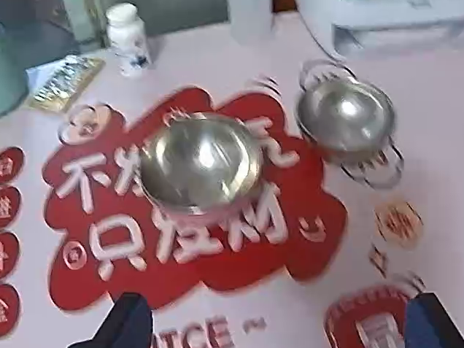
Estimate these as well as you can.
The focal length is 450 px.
Operator: To move the steel bowl at (346, 117) away from the middle of the image, do I slide it left or right?
Robot: right
Operator: To tow the steel bowl at (346, 117) closer to the centre of the photo, which side of it should the rope be tied to, left or right?
Robot: left
